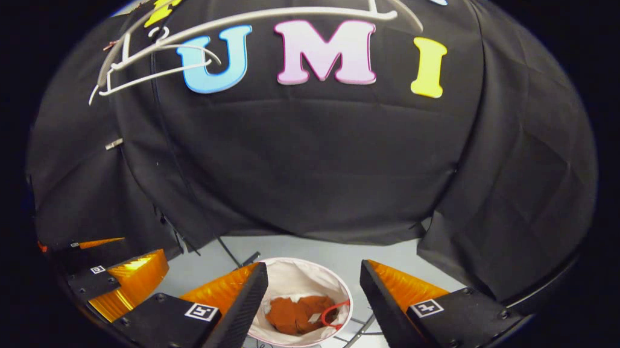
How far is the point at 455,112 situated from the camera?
63.3cm

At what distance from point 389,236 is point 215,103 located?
4.175 ft

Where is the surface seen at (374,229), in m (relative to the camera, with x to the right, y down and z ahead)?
(0.397, 0.385, 1.089)

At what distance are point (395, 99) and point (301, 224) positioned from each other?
837mm

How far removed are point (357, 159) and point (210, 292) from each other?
2.455ft

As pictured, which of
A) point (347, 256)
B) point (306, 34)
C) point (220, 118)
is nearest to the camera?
point (306, 34)

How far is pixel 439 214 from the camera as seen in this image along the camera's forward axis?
3.192 ft

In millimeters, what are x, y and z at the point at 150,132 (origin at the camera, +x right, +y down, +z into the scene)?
(-741, -226, 647)

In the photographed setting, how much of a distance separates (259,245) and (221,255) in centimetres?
27.1

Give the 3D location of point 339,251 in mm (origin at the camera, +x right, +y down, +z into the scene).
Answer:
(181, 544, 1090)

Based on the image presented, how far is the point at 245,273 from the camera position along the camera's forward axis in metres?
0.123

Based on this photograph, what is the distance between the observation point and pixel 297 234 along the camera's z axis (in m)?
1.147

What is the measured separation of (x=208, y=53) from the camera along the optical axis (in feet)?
1.614

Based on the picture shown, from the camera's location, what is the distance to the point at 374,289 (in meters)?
0.101

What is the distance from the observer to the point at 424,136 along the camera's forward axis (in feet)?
2.320

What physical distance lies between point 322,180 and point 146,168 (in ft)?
2.962

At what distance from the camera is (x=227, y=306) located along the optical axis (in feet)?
0.245

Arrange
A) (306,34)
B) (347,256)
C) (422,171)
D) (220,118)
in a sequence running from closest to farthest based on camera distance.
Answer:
1. (306,34)
2. (220,118)
3. (422,171)
4. (347,256)

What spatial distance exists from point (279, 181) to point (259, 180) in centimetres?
9.3

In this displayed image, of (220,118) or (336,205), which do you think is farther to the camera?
(336,205)

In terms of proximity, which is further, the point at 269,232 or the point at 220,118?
the point at 269,232

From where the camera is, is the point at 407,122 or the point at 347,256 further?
the point at 347,256

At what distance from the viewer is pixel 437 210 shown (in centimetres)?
98.6
